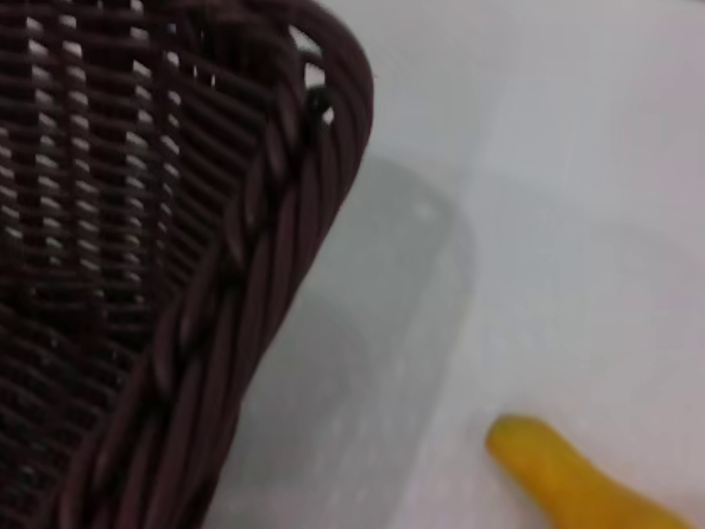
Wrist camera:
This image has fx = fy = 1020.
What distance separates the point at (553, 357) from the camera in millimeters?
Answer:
314
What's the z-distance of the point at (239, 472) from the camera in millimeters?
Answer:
298
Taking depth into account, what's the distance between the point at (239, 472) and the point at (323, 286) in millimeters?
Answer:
68
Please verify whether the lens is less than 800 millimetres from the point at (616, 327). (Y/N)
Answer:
Y.
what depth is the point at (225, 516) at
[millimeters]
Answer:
292
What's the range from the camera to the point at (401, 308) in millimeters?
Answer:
328
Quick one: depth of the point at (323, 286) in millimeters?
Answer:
334
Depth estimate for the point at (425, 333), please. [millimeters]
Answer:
322
